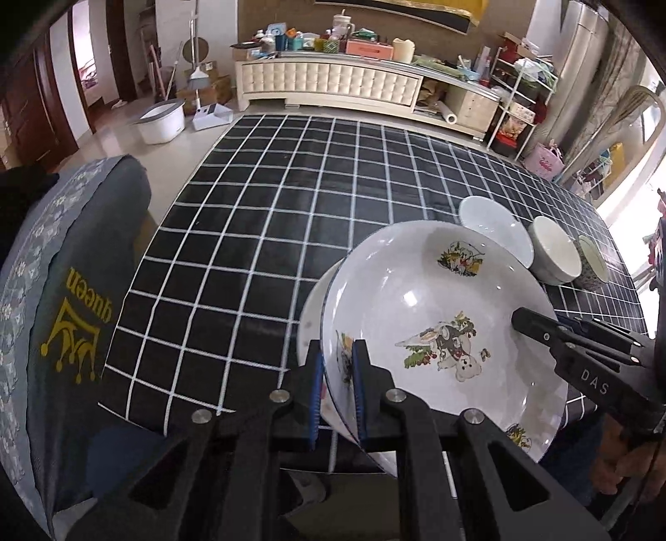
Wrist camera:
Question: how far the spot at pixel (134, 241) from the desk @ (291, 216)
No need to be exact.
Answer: Roughly 44 centimetres

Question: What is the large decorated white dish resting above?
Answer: It is above a table with a black and white grid-patterned surface.

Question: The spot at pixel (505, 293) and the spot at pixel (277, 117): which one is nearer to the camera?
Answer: The spot at pixel (505, 293)

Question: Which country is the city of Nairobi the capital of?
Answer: Nairobi is the capital of Kenya.

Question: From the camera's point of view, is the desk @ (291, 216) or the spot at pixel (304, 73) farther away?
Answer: The spot at pixel (304, 73)

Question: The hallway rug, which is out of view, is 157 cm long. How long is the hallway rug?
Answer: 157 cm

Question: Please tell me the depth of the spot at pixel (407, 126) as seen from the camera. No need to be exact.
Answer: Roughly 141 centimetres

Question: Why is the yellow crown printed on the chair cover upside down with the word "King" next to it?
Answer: The word is "Queen", not "King".

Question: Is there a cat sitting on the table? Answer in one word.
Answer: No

